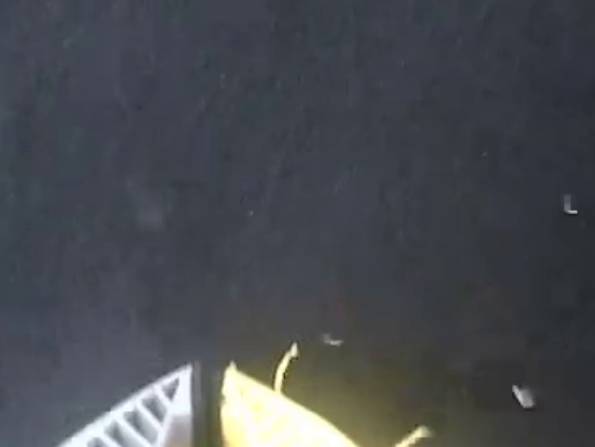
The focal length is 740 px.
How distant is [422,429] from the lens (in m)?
0.14

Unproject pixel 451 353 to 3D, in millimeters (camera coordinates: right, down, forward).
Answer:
(29, 25, 139)

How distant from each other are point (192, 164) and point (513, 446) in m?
0.08

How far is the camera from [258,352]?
0.14 meters

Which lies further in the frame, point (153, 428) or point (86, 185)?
point (86, 185)

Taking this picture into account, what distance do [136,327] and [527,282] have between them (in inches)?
2.96

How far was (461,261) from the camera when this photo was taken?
14.3 centimetres

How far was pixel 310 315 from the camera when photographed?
141 millimetres

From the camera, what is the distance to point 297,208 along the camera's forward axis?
0.476 ft

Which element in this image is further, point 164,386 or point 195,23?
point 195,23

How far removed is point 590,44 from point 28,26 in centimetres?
11.3

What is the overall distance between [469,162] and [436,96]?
15 millimetres

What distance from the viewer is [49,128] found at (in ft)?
0.49

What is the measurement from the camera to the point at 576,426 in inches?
5.36

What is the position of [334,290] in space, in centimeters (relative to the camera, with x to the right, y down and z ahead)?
(0.7, 1.3, 14.2)

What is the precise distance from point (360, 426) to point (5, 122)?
0.09 metres

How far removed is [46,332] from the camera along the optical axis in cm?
14.0

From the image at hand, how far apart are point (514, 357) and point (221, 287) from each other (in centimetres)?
5.7

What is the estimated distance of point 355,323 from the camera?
0.461 ft

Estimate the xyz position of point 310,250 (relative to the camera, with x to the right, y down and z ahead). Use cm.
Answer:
(0.3, 0.5, 14.3)
